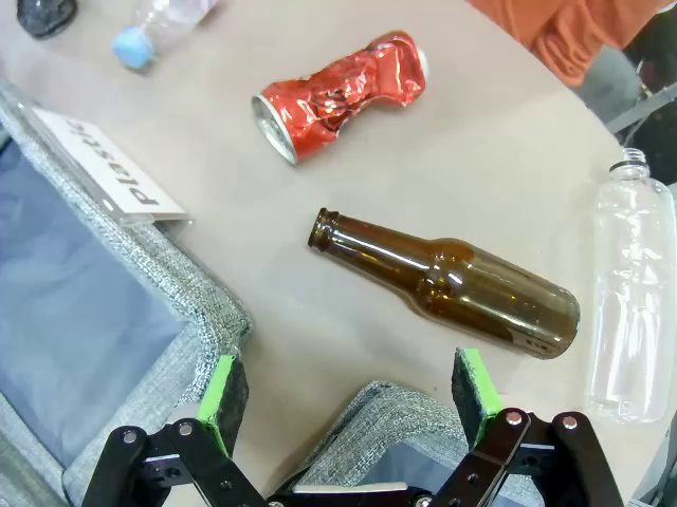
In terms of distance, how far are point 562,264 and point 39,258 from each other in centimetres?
40.9

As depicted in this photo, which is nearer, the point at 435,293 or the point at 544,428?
the point at 544,428

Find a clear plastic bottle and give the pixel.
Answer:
(634, 285)

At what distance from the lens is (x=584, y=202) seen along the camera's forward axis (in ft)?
0.968

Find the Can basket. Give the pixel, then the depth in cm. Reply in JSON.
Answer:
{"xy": [376, 423], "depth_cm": 18.3}

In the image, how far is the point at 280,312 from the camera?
247 mm

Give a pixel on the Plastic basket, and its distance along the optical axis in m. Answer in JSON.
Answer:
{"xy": [160, 285], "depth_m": 0.143}

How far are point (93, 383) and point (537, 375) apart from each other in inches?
13.00

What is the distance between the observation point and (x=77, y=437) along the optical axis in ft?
0.681

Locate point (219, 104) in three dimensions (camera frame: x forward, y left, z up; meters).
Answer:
(0.259, 0.089, 0.118)

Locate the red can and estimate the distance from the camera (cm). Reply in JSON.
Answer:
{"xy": [339, 93], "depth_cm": 22.8}

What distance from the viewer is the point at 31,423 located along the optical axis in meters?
0.202

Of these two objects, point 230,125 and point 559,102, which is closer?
point 230,125

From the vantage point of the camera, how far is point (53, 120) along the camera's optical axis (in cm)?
18.2

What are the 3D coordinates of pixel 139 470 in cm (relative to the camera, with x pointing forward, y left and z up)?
(7.7, 5.0, -5.3)

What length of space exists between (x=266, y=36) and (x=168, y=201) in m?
0.158

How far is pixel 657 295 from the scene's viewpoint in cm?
29.9

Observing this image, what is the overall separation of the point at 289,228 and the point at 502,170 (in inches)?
6.95

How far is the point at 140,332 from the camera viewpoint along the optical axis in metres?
0.221

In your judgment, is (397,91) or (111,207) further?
(397,91)

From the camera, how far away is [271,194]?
0.256 m
